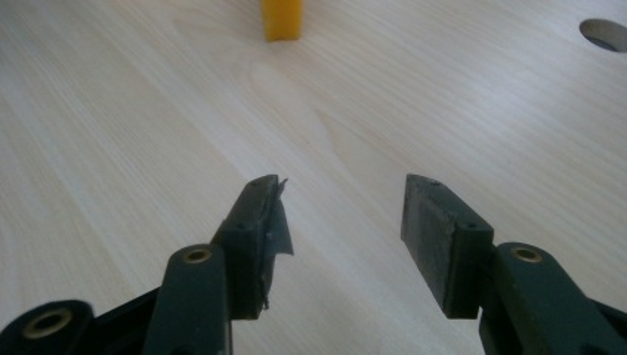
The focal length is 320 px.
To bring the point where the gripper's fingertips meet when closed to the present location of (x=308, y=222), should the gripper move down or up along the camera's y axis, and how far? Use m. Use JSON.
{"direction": "down", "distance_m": 0.019}

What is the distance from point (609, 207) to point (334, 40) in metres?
0.22

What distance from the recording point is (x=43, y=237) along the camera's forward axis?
17.2 cm

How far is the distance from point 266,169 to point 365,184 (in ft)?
0.20

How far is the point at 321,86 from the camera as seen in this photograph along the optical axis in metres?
0.24

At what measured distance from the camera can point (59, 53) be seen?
248 mm

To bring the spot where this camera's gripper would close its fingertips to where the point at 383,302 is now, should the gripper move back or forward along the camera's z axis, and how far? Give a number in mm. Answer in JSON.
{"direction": "forward", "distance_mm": 49}

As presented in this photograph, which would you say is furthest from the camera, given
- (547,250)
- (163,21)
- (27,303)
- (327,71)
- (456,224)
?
(163,21)

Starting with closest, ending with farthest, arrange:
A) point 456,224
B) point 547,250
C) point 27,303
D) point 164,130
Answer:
point 456,224 → point 27,303 → point 547,250 → point 164,130

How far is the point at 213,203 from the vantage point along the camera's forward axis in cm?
18.7

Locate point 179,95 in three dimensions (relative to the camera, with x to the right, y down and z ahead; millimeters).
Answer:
(-95, -58, 229)

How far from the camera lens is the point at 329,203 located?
0.19m

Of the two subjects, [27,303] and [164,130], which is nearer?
[27,303]

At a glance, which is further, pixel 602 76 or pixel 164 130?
pixel 602 76

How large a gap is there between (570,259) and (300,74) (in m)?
0.21

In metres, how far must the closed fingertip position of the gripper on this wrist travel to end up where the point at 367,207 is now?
0.08

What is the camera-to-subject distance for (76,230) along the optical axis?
0.17 metres

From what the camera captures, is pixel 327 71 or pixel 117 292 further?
pixel 327 71

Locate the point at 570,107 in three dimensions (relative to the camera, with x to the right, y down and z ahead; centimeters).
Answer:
(19.1, -5.2, 23.7)

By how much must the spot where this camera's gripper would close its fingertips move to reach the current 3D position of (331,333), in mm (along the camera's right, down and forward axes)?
(0, 68, 41)

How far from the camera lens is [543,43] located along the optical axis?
27.6 centimetres

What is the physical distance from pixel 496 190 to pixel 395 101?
9.0 cm

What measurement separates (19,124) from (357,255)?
23.3 cm

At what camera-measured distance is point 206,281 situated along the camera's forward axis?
0.06 metres

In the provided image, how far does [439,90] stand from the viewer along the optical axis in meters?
0.24

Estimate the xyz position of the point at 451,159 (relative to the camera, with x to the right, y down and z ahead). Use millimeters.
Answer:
(90, -12, 209)
